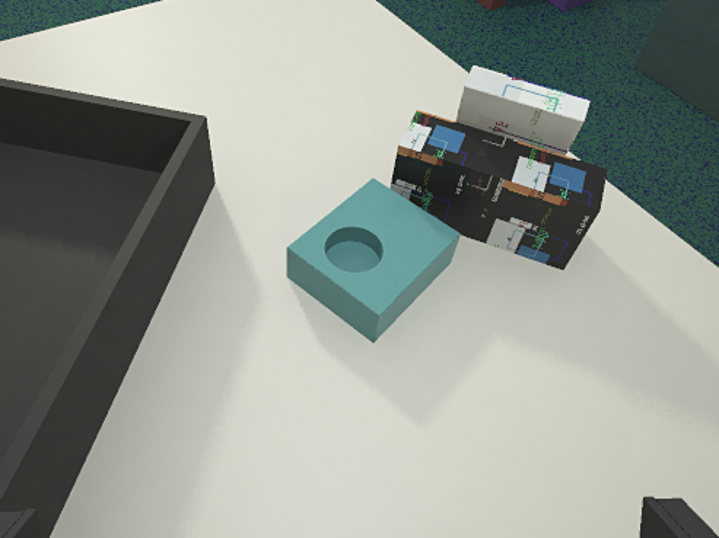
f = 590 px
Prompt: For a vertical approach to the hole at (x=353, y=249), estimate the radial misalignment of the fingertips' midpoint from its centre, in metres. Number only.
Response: 0.175

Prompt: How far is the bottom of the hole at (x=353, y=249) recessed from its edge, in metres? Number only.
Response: 0.013

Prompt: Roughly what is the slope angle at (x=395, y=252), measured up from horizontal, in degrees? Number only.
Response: 0

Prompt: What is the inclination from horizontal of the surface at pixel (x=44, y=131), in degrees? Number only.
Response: 90

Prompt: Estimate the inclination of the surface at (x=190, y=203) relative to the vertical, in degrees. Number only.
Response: 0

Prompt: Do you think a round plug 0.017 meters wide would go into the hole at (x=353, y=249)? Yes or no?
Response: Yes

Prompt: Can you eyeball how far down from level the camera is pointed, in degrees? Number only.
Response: 53

